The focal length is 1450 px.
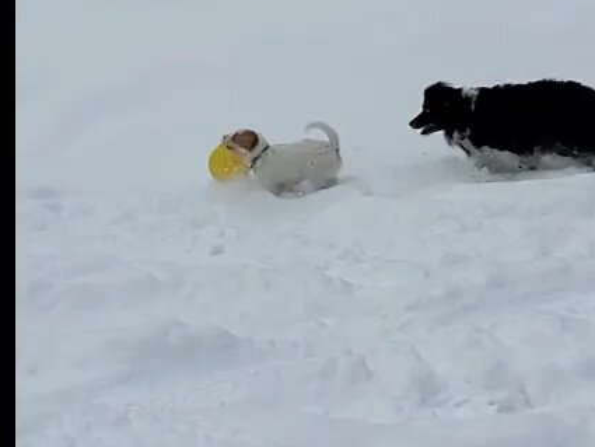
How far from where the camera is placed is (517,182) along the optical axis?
6211 millimetres

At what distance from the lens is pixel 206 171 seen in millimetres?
7176

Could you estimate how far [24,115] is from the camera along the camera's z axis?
8025 mm

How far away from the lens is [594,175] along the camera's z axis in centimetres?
615
